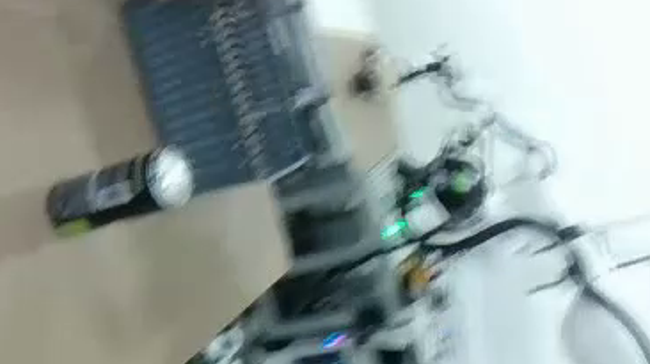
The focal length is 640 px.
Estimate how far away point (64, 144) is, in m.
0.663
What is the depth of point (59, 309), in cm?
61.0
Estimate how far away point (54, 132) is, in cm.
64.8
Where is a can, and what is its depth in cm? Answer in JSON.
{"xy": [150, 182], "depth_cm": 57.4}
